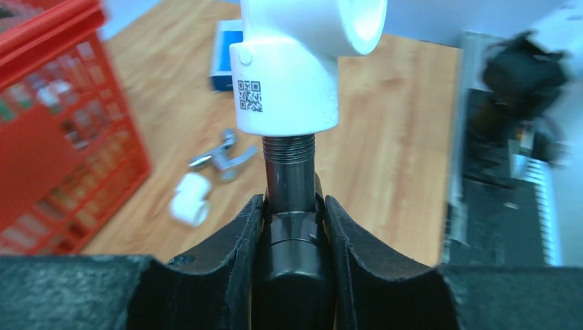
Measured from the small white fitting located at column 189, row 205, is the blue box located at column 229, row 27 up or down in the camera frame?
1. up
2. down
1
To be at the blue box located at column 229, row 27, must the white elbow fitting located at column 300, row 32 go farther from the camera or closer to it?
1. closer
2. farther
2
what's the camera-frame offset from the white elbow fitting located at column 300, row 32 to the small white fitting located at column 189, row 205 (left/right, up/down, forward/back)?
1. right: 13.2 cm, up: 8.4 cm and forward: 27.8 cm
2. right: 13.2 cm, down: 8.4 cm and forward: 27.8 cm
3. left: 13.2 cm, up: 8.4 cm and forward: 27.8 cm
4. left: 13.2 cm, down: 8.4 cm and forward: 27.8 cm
4
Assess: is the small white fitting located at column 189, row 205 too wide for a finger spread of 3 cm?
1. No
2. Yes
2
